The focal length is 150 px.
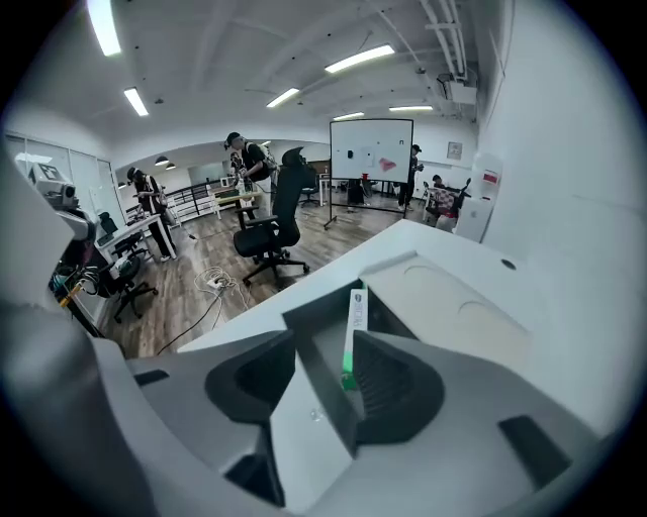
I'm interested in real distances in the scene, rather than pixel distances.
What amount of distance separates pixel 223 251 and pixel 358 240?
196.6 cm

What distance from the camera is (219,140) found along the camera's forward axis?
11.043 feet

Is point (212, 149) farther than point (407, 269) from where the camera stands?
Yes

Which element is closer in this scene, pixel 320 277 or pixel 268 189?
pixel 320 277

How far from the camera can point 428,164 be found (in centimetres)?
386.7

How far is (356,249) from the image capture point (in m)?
0.43

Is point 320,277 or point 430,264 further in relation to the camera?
point 320,277

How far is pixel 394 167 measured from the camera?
70.98 inches

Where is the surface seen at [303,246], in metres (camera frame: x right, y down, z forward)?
(-0.256, -0.150, 2.044)

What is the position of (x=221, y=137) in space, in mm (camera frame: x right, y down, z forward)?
(-3002, -3589, 3351)

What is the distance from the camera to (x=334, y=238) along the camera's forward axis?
222.4 centimetres

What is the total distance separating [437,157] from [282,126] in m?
5.08

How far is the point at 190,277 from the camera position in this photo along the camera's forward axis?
150.7 cm

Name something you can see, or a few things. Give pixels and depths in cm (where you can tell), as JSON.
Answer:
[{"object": "whiteboard", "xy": [371, 151], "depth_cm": 182.7}, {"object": "chair", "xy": [265, 230]}, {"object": "package", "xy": [354, 321]}]

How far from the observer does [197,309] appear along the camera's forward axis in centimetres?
111.4

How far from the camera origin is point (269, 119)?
12.217 ft

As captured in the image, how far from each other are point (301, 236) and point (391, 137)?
1917mm

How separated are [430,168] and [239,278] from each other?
19.113 feet
